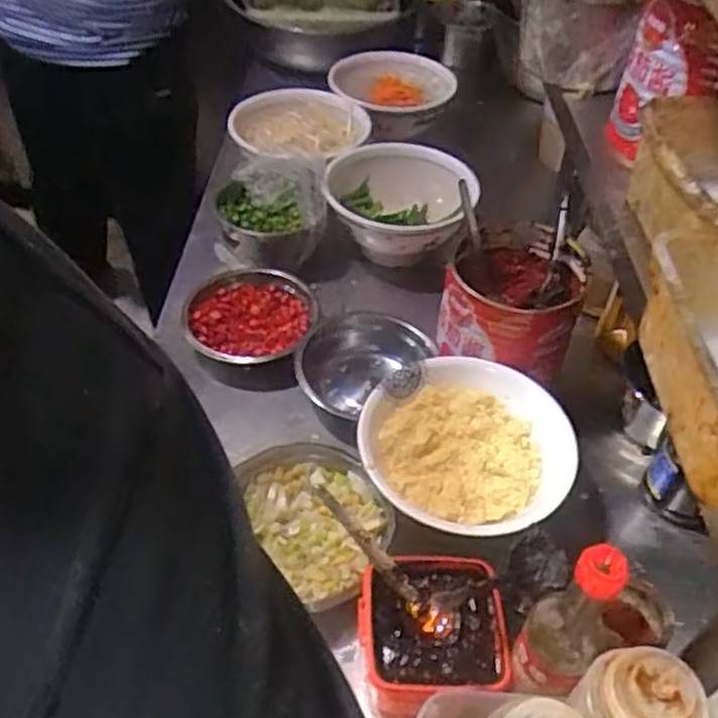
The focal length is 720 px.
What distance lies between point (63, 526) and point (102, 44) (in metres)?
1.398

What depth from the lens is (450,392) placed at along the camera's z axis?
0.783m

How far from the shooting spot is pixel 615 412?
864mm

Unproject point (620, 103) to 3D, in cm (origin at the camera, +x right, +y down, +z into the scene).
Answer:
(29.5, -28.8, 81.6)

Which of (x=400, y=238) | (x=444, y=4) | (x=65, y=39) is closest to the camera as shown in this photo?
(x=400, y=238)

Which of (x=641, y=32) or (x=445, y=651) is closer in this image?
(x=445, y=651)

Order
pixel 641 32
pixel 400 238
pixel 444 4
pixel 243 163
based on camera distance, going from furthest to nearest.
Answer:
pixel 444 4 > pixel 243 163 > pixel 400 238 > pixel 641 32

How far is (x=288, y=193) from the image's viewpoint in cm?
101.1

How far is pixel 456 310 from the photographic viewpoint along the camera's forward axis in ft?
2.611

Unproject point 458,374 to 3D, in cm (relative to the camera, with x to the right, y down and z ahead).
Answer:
(10.8, 1.7, 78.7)

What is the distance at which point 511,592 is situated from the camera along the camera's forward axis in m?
0.609

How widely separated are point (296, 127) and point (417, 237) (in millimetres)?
363

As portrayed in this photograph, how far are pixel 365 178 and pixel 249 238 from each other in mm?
203

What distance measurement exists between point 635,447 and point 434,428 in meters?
0.249

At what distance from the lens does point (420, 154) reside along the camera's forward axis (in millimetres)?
1074

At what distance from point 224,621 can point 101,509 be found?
5.1cm

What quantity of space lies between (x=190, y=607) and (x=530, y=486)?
56.3 centimetres

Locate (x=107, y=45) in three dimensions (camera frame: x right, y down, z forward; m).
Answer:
(-0.469, -0.583, 1.351)

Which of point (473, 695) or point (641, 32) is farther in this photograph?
point (641, 32)

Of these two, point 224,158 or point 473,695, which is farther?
point 224,158

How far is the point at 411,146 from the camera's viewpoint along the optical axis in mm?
1074

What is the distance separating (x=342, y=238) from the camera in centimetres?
102.1

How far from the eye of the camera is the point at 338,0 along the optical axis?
1439mm
